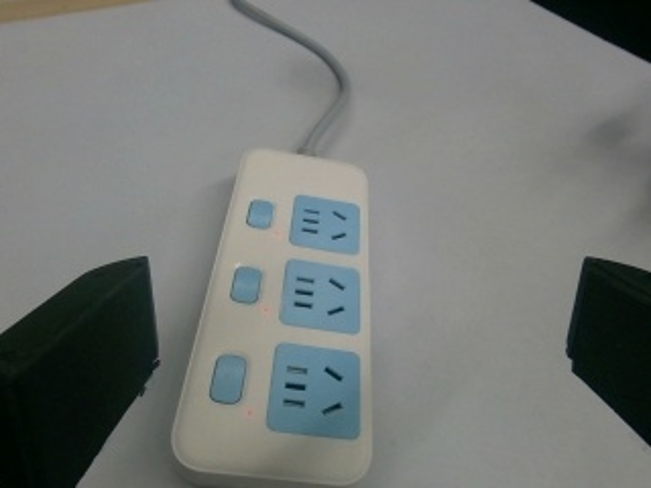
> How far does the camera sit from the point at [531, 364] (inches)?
8.9 inches
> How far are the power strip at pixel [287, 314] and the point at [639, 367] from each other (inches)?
5.2 inches
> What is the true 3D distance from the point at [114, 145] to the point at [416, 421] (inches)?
9.0 inches
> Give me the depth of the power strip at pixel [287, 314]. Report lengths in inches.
7.3 inches
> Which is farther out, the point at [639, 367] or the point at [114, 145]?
The point at [114, 145]
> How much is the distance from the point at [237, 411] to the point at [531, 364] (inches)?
6.1 inches
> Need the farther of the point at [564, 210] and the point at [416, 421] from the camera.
The point at [564, 210]
